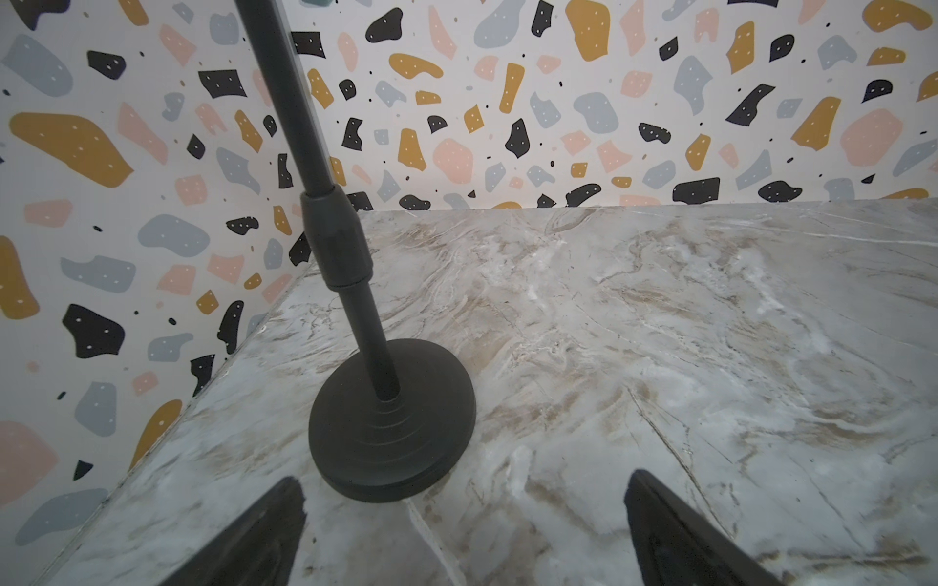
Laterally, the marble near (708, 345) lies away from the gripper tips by 0.194 metres right.
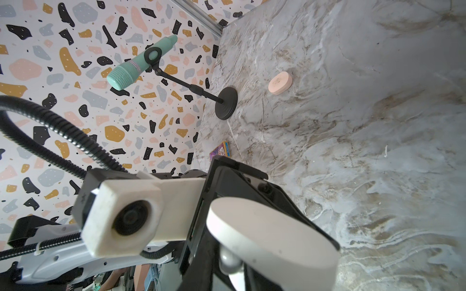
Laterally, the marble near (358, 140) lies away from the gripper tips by 0.231 metres right.
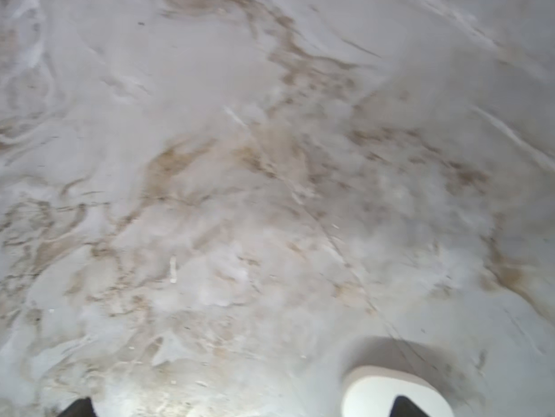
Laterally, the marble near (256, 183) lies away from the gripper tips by 0.012 metres right.
